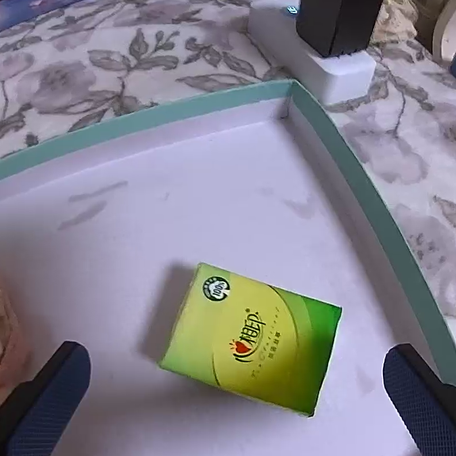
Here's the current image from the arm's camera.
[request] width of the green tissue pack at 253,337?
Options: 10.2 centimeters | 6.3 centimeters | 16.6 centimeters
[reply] 6.3 centimeters
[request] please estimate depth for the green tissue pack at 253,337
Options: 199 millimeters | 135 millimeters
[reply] 135 millimeters
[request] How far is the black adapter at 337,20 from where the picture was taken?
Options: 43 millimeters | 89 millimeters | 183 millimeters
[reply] 183 millimeters
